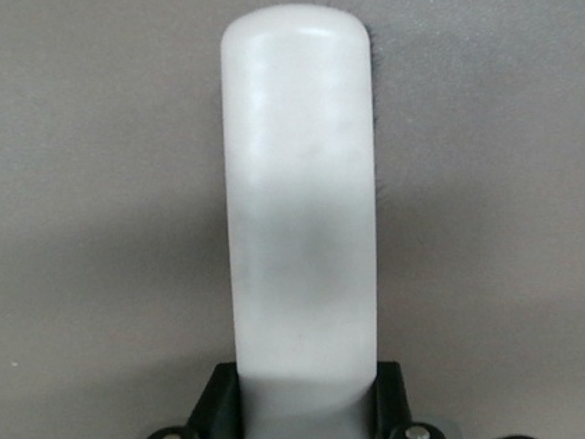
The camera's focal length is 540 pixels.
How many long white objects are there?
Just one
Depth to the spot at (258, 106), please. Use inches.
4.9 inches.
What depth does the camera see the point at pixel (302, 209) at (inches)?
5.0 inches.
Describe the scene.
A long, smooth white object with a rounded top end stands out against a plain grey surface. Its lower end sits between two black gripper fingers at the bottom of the view. Soft shadows fall across the object and the background.
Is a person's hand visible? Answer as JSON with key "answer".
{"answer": "no"}
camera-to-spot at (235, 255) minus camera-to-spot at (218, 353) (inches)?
-2.1 inches.
